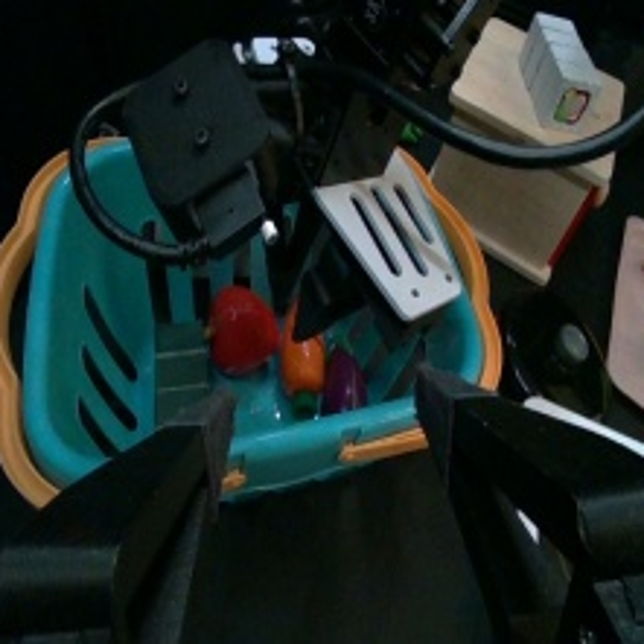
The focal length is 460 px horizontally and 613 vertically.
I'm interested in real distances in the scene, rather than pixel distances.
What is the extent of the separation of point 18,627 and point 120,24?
16.50 inches

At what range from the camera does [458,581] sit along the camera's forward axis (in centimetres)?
31.5

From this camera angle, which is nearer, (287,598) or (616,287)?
(287,598)

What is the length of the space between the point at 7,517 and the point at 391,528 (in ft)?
0.847

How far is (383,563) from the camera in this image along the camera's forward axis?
313 mm

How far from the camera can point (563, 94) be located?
0.395 m

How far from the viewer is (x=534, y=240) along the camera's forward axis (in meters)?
0.455

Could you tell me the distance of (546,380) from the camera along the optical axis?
0.385 m

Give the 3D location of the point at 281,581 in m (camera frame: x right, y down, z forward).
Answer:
(-0.027, 0.128, 0.299)

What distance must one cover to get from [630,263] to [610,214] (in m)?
0.061

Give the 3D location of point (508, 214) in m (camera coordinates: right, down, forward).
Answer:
(0.184, -0.080, 0.453)

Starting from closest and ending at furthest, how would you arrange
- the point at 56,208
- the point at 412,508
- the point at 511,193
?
the point at 56,208 → the point at 412,508 → the point at 511,193

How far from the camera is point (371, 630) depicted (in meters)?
0.293

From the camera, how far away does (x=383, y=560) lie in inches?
12.37

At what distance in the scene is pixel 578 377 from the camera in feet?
1.289

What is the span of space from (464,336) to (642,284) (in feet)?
1.141

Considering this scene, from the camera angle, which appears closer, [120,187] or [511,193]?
[120,187]
